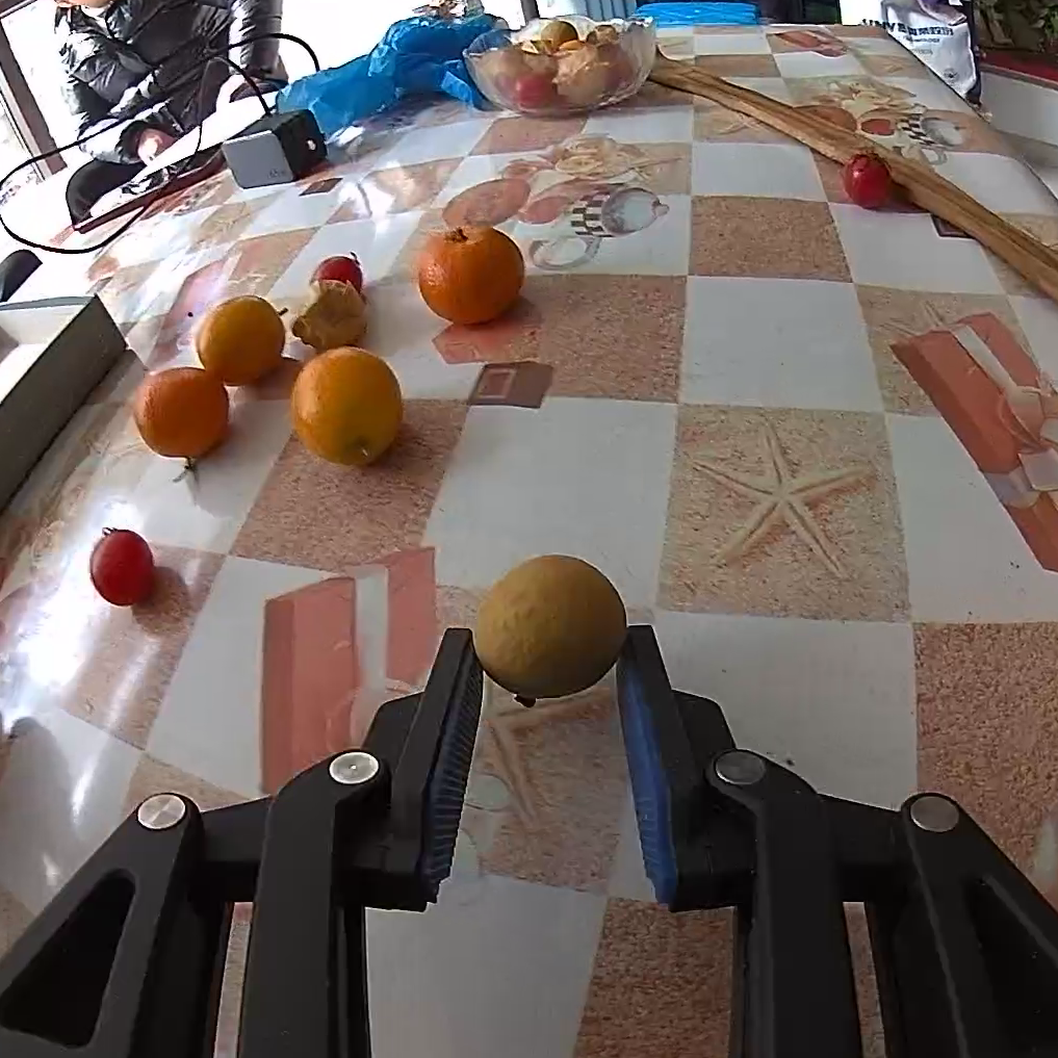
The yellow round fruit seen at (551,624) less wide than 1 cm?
no
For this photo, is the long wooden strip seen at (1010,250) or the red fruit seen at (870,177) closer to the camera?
That would be the long wooden strip.
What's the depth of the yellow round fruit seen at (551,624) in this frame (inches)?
Its depth is about 4.0 in.
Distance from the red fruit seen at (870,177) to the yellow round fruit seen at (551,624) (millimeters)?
Roughly 235 mm.
